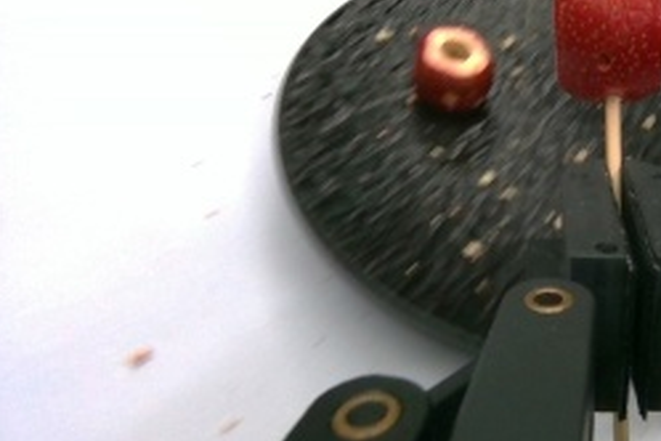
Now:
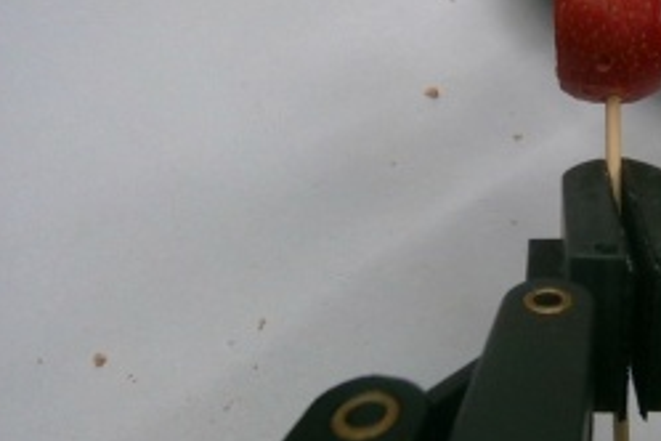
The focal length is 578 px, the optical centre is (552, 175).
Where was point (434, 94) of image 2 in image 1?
[143, 357]
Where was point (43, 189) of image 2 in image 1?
out of view
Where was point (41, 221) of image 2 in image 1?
out of view
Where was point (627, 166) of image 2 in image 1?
on the gripper
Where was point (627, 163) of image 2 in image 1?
on the gripper
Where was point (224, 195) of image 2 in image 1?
out of view
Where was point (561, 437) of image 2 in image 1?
on the gripper
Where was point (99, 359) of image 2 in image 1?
out of view
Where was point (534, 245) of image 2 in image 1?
on the gripper
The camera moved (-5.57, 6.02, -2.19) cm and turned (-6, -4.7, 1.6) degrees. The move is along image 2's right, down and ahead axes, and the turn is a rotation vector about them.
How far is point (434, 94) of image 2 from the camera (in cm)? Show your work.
In image 1: (143, 357)
Lens distortion: small
Without the rotation = (143, 357) rotated by (6, 4.7, -1.6) degrees = (224, 295)
Disparity in x = 224 - 434 = -210 px
Pixels from centre = 224 - 552 = -328 px
Depth = (focal length × move right - pixels from centre × move ahead) / disparity = (578 × (-5.57) - (-328) × (-2.19)) / (-210) = (-3219.46 - 718.32) / (-210) = -3937.78 / (-210) = 18.8 cm
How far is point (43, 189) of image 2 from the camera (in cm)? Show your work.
In image 1: out of view, so can't triangulate
Depth by eye ≈ 15.6 cm
